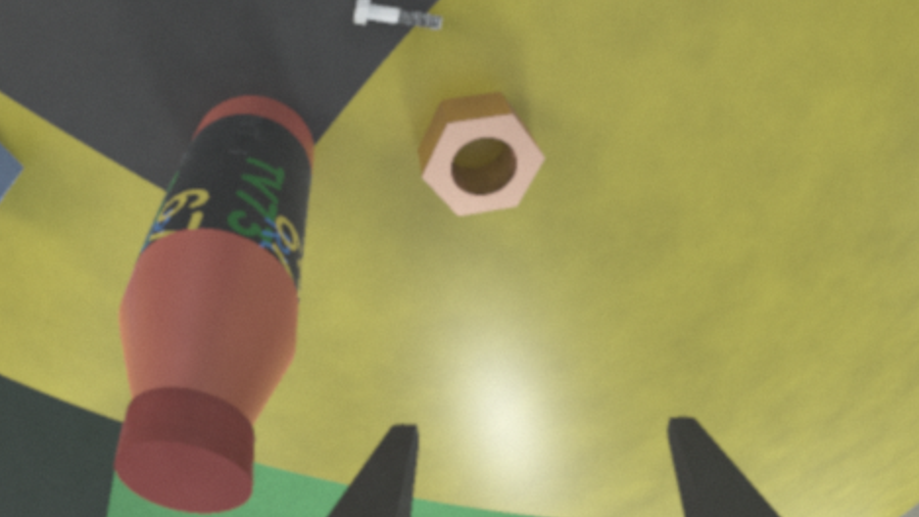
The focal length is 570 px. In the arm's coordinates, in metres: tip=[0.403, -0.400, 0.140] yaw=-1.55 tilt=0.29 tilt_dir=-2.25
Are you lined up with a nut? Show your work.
Nut: pixel (490, 177)
Where the gripper would land: (461, 161)
Error right in the image: about 0.010 m
Error up in the image: about -0.003 m
Image right, in the arm's axes = (cos(yaw), sin(yaw)) = (cos(-1.55), sin(-1.55)) = (0.021, -1.000)
Image up, in the arm's axes = (-sin(yaw), cos(yaw)) = (1.000, 0.021)
Move = error right * image right + error up * image up = 0.010 * (0.021, -1.000) + (-0.003) * (1.000, 0.021) = (-0.003, -0.010) m
Goal = tip + move = (0.403, -0.400) + (-0.003, -0.010) = (0.400, -0.410) m
Length of the move = sqrt((-0.003)^2 + (-0.010)^2) = 0.010 m
Lined up (within 0.02 m)? 0.010 < 0.02, so yes
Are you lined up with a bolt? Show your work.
Bolt: pixel (392, 14)
Where the gripper would land: (461, 161)
Error right in the image: about -0.020 m
Error up in the image: about 0.063 m
Image right, in the arm's axes = (cos(yaw), sin(yaw)) = (cos(-1.55), sin(-1.55)) = (0.021, -1.000)
Image up, in the arm's axes = (-sin(yaw), cos(yaw)) = (1.000, 0.021)
Move = error right * image right + error up * image up = -0.020 * (0.021, -1.000) + 0.063 * (1.000, 0.021) = (0.063, 0.021) m
Goal = tip + move = (0.403, -0.400) + (0.063, 0.021) = (0.466, -0.379) m
Length of the move = sqrt(0.063^2 + 0.021^2) = 0.066 m
Lined up (within 0.02 m)? 0.066 >= 0.02, so no
